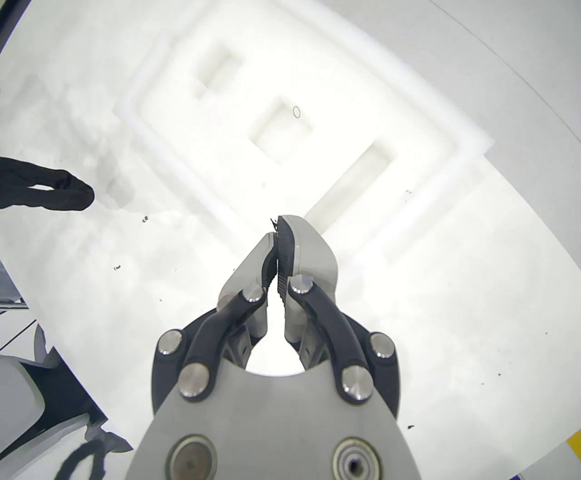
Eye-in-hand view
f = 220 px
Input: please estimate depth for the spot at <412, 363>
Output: around 21.6 centimetres
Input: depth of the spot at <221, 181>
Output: around 21.1 centimetres
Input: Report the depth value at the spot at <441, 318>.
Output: around 20.8 centimetres
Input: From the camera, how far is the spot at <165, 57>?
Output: around 21.1 centimetres
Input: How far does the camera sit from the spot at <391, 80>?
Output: around 17.0 centimetres
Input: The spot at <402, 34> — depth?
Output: around 55.3 centimetres
